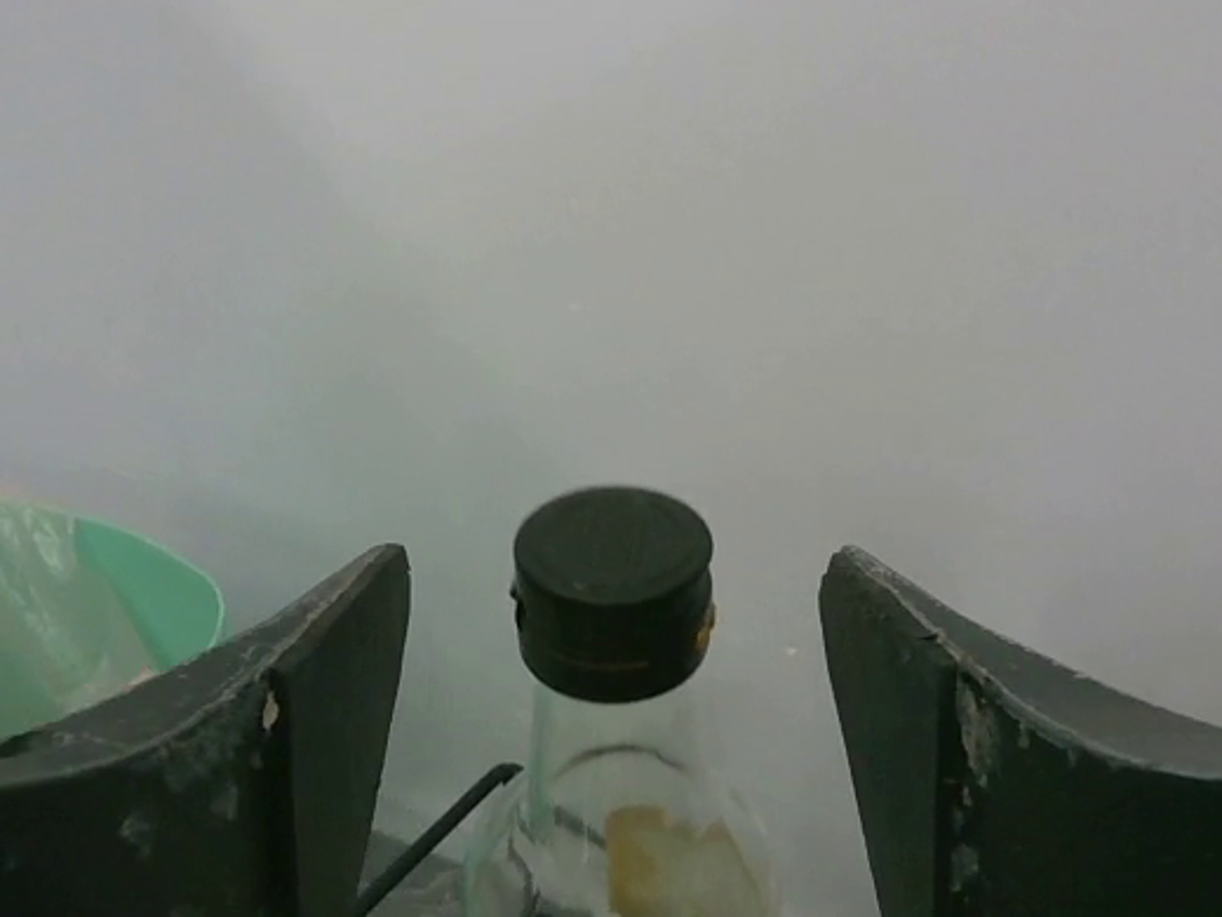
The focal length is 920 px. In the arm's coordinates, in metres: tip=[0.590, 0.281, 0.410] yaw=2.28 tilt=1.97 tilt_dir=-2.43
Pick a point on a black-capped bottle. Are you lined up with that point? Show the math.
Black-capped bottle: at (616, 875)
Where the gripper would land, going straight down: (611, 572)
Gap right in the image ~ 0.000 m
Gap up in the image ~ -0.015 m
Image right, in the arm's axes = (cos(yaw), sin(yaw)) = (cos(2.28), sin(2.28)) = (-0.651, 0.759)
Image up, in the arm's axes = (-sin(yaw), cos(yaw)) = (-0.759, -0.651)
Move = gap right * image right + gap up * image up = 0.000 * (-0.651, 0.759) + (-0.015) * (-0.759, -0.651) = (0.011, 0.010) m
New position = tip + move = (0.590, 0.281) + (0.011, 0.010) = (0.601, 0.291) m
Length of the move = sqrt(0.011**2 + 0.010**2) = 0.015 m
Lined up (within 0.02 m)? 0.015 < 0.02, so yes
